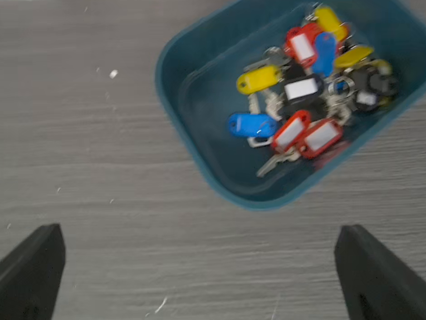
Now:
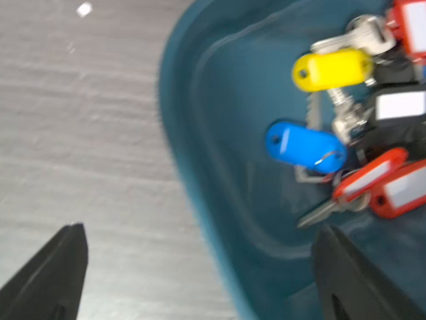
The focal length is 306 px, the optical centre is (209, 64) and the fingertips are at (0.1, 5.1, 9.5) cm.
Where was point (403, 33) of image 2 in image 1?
[293, 52]
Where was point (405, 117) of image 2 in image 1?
[305, 95]
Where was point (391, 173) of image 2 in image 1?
[307, 130]
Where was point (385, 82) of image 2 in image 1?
[290, 79]
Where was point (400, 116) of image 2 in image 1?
[302, 95]
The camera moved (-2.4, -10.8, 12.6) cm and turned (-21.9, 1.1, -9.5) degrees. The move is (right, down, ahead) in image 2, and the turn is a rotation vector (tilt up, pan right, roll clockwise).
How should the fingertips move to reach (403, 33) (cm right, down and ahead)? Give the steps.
Same point in image 1: (293, 52)
Lens distortion: small
With the camera's turn undone = (293, 52) rotated by (21.9, -1.1, 9.5) degrees = (305, -57)
Shift in x = 305 - 403 = -98 px
Pixels from centre = 305 - 209 = 96 px
Depth = (focal length · move right - pixels from centre · move ahead) / shift = (306 · (-2.4) - 96 · 12.6) / (-98) = (-734.4 - 1209.6) / (-98) = -1944 / (-98) = 19.8 cm
Right of the camera ≈ 12.6 cm
Down from the camera ≈ -1.8 cm
Offset = (right, down, depth) - fingertips = (12.6, -1.8, 19.8) - (0.1, 5.1, 9.5) = (12.5, -6.9, 10.3) cm
Between the fingers? no
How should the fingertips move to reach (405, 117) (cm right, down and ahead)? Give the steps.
Same point in image 1: (305, 95)
Lens distortion: small
With the camera's turn undone = (305, 95) rotated by (21.9, -1.1, 9.5) degrees = (304, -8)
Shift in y = -8 - 117 = -125 px
Pixels from centre = -8 - 64 = -72 px
Depth = (focal length · move down - pixels from centre · move ahead) / shift = (306 · (-10.8) - (-72) · 12.6) / (-125) = (-3304.8 - (-907.2)) / (-125) = -2397.6 / (-125) = 19.2 cm
Right of the camera ≈ 12.4 cm
Down from the camera ≈ 3.1 cm
Offset = (right, down, depth) - fingertips = (12.4, 3.1, 19.2) - (0.1, 5.1, 9.5) = (12.3, -2.0, 9.7) cm
Between the fingers? no
